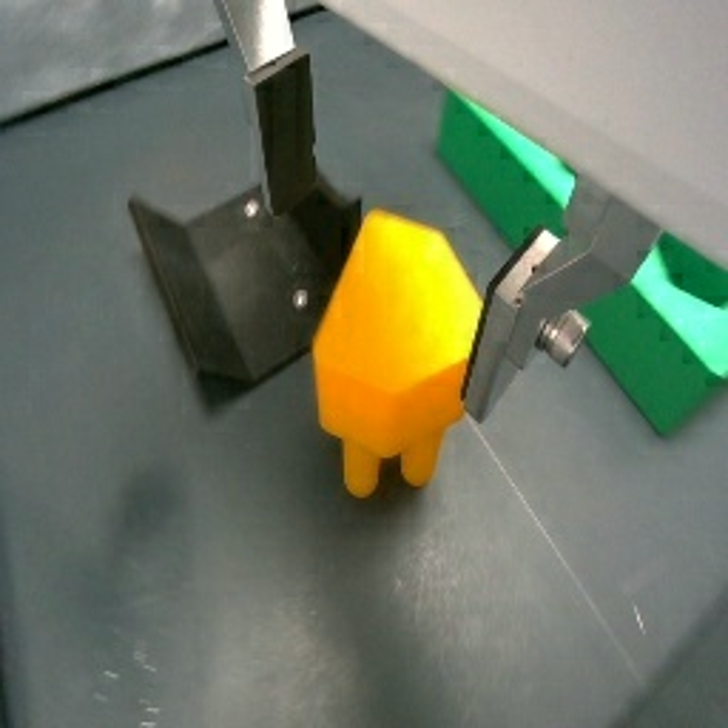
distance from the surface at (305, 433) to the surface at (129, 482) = 9.9 cm
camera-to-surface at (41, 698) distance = 20.0 cm
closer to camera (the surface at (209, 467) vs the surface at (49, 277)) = The surface at (209, 467)
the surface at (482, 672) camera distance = 20.5 cm
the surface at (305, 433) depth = 25.7 cm
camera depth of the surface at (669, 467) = 24.9 cm
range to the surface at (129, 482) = 24.4 cm
